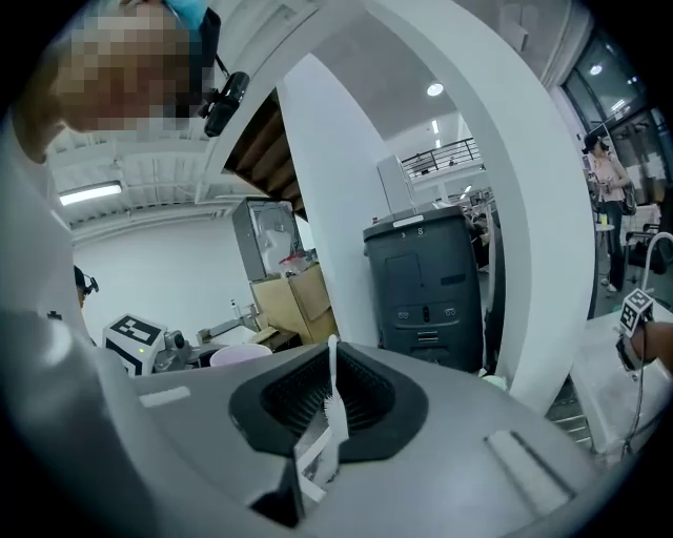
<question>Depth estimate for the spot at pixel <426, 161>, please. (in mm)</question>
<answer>roughly 3561 millimeters</answer>
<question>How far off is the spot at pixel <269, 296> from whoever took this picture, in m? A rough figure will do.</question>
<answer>roughly 0.95 meters</answer>
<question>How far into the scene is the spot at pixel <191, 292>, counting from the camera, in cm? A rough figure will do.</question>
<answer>roughly 211 centimeters</answer>
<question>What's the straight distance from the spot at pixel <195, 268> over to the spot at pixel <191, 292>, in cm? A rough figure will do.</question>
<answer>roughly 42 centimeters</answer>
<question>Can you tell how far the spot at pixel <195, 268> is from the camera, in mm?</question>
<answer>roughly 2190 millimeters</answer>
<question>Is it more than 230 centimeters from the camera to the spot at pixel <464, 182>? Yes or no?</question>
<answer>yes</answer>
